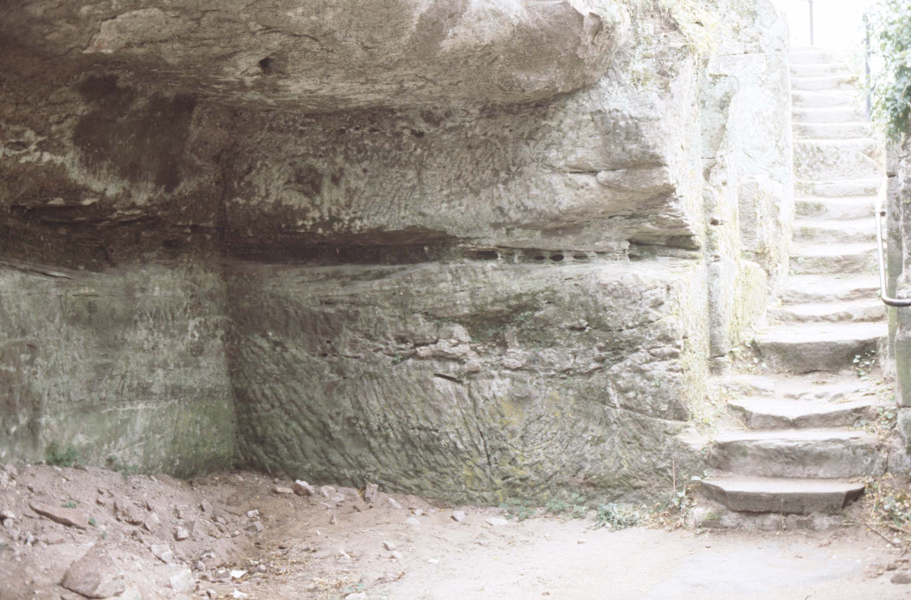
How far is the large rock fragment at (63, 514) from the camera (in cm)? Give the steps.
Edge pixels: (30, 507), (88, 519)
Physical size: about 25.8 cm
Size in the image = sqrt((88 - 30)^2 + (519 - 507)^2) = 59 px
Focal length: about 840 px
Distance from the camera = focal length * physical size / size in the image = 840 * 25.8 / 59 = 367.3 cm
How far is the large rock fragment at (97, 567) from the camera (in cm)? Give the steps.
Edge pixels: (63, 586), (107, 551)
Physical size: about 22.0 cm
Size in the image = sqrt((107 - 63)^2 + (586 - 551)^2) = 56 px
Distance from the camera = focal length * physical size / size in the image = 840 * 22.0 / 56 = 330.0 cm
